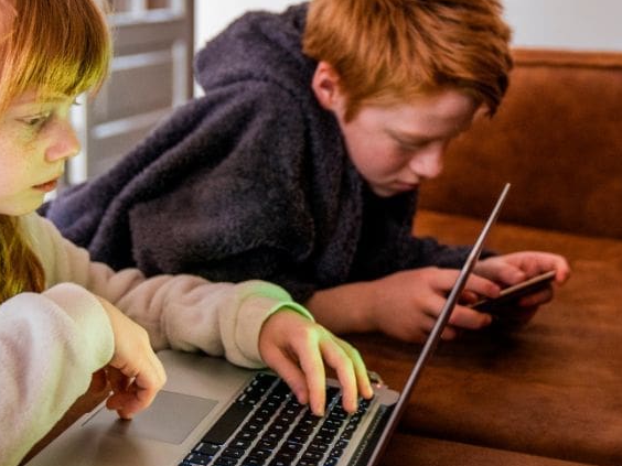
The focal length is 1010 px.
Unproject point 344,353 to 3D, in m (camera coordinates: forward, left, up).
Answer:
(0.88, -0.03, -0.10)

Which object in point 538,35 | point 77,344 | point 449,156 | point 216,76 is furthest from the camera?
point 538,35

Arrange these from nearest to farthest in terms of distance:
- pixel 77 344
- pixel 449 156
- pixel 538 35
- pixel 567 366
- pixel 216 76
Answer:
pixel 77 344 < pixel 567 366 < pixel 216 76 < pixel 449 156 < pixel 538 35

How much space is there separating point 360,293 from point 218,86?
338 millimetres

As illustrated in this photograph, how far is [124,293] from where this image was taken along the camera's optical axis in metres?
1.05

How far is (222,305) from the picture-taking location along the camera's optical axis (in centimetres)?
94

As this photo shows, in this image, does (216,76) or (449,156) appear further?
(449,156)

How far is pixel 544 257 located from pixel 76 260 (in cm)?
60

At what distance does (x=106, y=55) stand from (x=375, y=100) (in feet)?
1.61

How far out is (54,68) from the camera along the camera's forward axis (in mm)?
740

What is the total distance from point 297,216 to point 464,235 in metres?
0.54

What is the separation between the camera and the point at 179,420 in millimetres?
794

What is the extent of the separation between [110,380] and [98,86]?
25 centimetres

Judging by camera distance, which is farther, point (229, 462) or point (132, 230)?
point (132, 230)

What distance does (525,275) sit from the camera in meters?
1.27

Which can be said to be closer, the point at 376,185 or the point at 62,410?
the point at 62,410

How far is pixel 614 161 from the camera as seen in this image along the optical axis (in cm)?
170

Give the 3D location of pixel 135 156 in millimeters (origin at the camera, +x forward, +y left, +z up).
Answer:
(1261, 222, 96)

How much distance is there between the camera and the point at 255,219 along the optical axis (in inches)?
44.0

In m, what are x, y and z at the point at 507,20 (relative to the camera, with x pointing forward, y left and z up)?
(2.12, -0.41, 0.44)

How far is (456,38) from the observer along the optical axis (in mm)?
1179

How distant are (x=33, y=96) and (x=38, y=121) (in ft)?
0.09

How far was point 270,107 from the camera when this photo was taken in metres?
1.22
